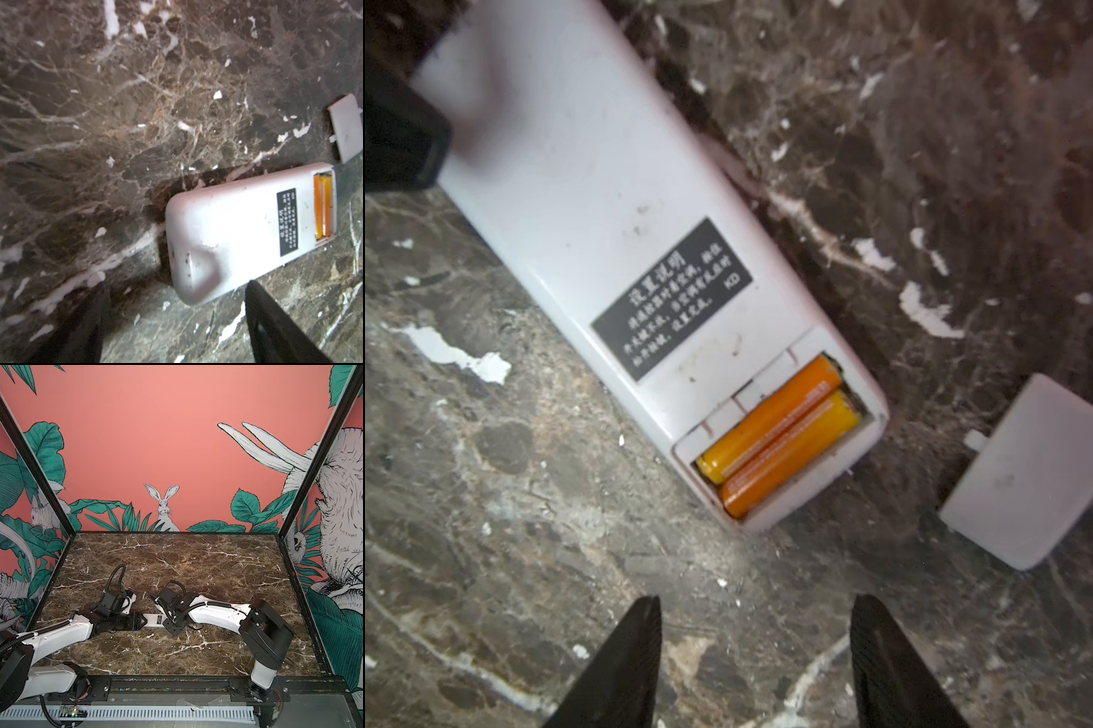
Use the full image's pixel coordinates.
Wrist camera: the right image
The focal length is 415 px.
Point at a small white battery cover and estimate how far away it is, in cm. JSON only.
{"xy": [1033, 469], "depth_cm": 11.9}
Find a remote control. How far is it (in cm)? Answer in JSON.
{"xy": [607, 211], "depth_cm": 9.6}
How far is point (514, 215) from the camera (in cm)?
9.6
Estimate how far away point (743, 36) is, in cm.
10.5
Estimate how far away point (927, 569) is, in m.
0.131
